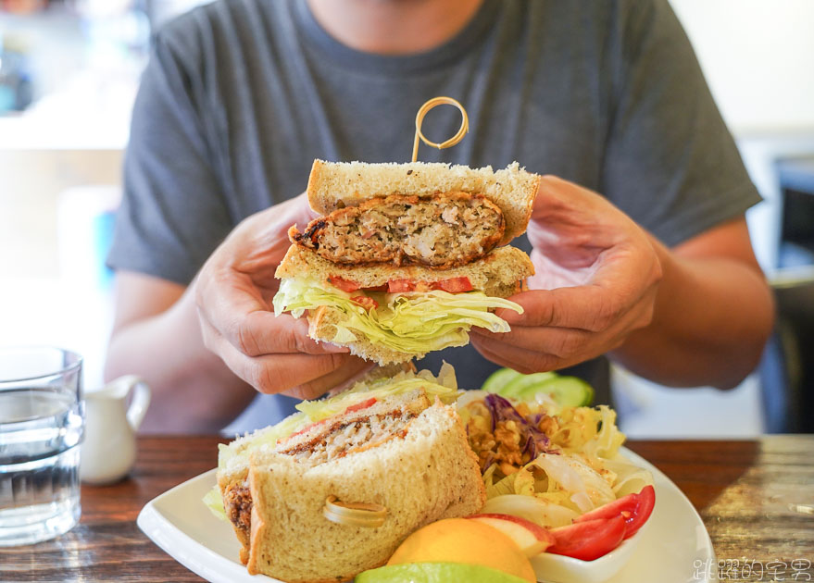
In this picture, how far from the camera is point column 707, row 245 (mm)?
Around 776 millimetres.
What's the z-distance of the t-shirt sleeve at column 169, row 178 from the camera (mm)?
About 796 millimetres from the camera.
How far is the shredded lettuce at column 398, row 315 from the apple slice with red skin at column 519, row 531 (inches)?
Roughly 4.5 inches.
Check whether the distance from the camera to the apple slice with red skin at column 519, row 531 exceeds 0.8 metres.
no
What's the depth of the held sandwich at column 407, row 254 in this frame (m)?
Roughly 0.544 metres.
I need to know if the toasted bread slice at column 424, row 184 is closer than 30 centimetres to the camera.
no
